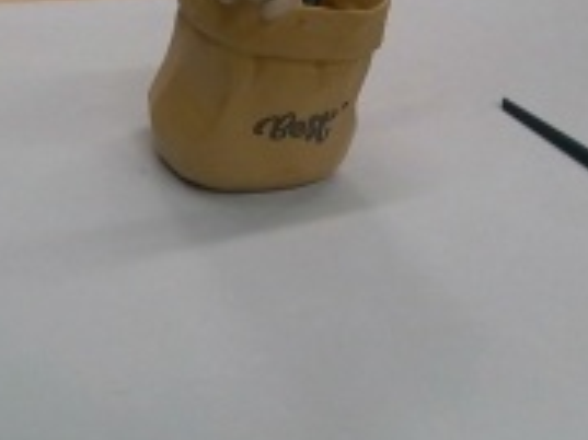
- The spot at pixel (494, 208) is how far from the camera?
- Roughly 31.3 centimeters.
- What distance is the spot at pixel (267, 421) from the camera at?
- Roughly 19.7 centimeters.
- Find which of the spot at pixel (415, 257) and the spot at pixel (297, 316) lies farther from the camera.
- The spot at pixel (415, 257).
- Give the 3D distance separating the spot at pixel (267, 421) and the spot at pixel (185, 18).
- Roughly 14.3 centimeters.
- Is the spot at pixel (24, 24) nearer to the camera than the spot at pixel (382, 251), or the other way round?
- The spot at pixel (382, 251).
